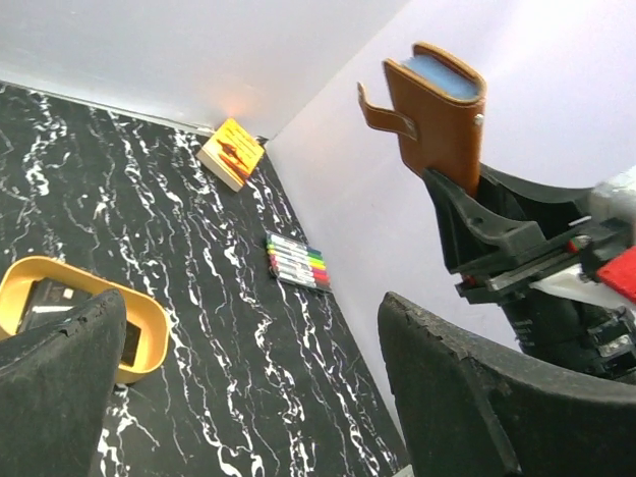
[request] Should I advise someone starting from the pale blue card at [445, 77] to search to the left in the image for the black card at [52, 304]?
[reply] yes
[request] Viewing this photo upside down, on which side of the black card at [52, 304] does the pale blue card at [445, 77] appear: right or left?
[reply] left
